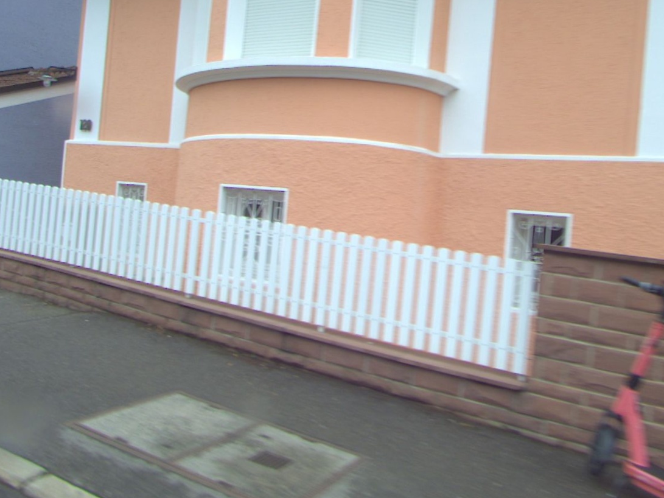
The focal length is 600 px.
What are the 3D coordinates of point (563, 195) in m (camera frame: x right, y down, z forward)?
(2.38, -0.53, 6.00)

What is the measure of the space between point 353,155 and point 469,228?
1.48 m

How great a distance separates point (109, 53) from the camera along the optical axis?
9.51m

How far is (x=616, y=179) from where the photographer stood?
5.73 metres

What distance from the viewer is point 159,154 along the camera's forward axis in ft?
29.0

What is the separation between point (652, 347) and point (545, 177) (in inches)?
117

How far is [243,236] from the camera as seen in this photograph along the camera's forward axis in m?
5.71

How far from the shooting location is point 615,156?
5.79 m

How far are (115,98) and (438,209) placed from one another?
561 cm

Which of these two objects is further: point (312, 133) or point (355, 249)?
point (312, 133)

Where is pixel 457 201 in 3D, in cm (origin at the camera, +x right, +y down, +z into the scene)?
(140, -51, 657)

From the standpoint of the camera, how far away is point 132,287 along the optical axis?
629cm

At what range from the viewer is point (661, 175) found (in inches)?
218

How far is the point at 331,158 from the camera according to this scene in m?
6.40

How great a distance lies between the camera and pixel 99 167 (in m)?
9.49

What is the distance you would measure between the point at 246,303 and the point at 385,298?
2161mm

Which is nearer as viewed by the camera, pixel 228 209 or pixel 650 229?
pixel 650 229

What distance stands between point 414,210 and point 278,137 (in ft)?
5.50

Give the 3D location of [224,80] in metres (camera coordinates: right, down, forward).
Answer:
(-1.25, -1.91, 7.06)

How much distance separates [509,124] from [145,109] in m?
5.51

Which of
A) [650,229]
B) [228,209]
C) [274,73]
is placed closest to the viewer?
[650,229]

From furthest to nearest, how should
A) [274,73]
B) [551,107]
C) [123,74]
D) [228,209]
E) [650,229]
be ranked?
[123,74] > [228,209] > [274,73] > [551,107] > [650,229]

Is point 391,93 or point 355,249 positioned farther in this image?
point 391,93
